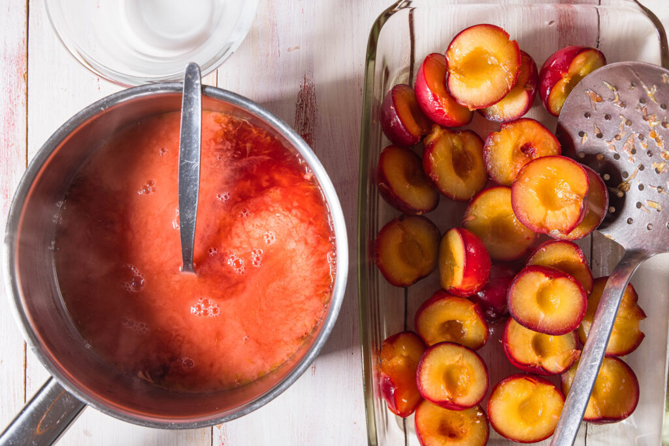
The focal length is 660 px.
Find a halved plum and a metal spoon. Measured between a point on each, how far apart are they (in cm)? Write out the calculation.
Halved plum: at (400, 371), depth ≈ 40.4 cm
Metal spoon: at (189, 163), depth ≈ 35.2 cm
Difference across the image ≈ 17.0 cm
Depth difference = 40.4 − 35.2 = 5.2 cm
Straight-line distance = √(difference across the image² + depth difference²) = √(17.0² + 5.2²) = 17.8 cm
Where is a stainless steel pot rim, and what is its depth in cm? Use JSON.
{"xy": [232, 101], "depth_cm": 35.5}
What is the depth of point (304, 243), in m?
0.380
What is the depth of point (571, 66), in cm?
40.5
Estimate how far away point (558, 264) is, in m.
0.410
